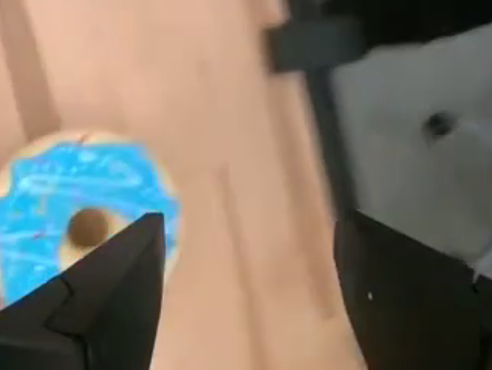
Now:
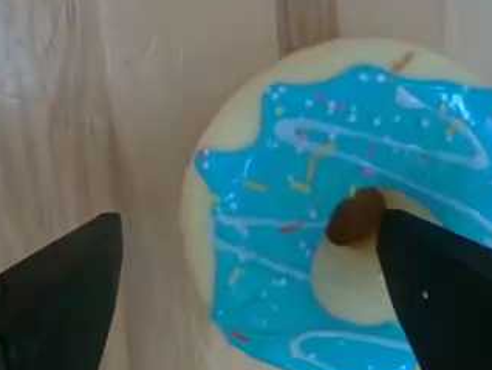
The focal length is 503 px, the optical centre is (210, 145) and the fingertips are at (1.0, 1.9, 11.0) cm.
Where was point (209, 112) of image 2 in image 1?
out of view
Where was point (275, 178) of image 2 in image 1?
[25, 210]
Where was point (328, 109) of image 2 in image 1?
[46, 168]
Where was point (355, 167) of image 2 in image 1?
[70, 197]
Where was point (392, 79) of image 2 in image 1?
[78, 148]
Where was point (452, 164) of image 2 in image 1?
[117, 186]
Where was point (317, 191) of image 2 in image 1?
[51, 213]
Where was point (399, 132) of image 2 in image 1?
[86, 174]
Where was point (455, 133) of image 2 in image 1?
[114, 170]
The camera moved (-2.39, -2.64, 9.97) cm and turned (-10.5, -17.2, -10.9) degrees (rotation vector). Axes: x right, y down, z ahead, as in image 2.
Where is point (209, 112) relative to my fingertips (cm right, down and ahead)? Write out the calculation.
Same point in image 1: out of view, so can't triangulate
Depth ≈ 12.7 cm
Right of the camera = (x − centre x) × depth / focal length = (209 − 210) × 12.7 / 503 = 0.0 cm
Down from the camera = (y − centre y) × depth / focal length = (112 − 145) × 12.7 / 503 = -0.8 cm
From the fingertips = (right, down, depth) − fingertips = (0.0, -0.8, 12.7) − (1.0, 1.9, 11.0) = (-1.0, -2.7, 1.7) cm
Would closing now pinch that exact spot? no
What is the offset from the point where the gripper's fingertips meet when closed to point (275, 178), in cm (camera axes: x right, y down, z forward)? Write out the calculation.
Same point in image 1: (25, 210)
Lens distortion: small
Corrected for the turn = (25, 210) rotated by (10.5, 17.2, 10.9) degrees = (184, 96)
Disparity in x = 184 − 275 = -91 px
Pixels from centre = 184 − 210 = -26 px
Depth = (focal length × move right − pixels from centre × move ahead) / disparity = (503 × (-2.39) − (-26) × 9.97) / (-91) = (-1202.17 − (-259.22)) / (-91) = -942.95 / (-91) = 10.4 cm
Right of the camera = (x − centre x) × depth / focal length = (275 − 210) × 10.4 / 503 = 1.3 cm
Down from the camera = (y − centre y) × depth / focal length = (178 − 145) × 10.4 / 503 = 0.7 cm
From the fingertips = (right, down, depth) − fingertips = (1.3, 0.7, 10.4) − (1.0, 1.9, 11.0) = (0.3, -1.2, -0.6) cm
Would closing now pinch that exact spot? maybe
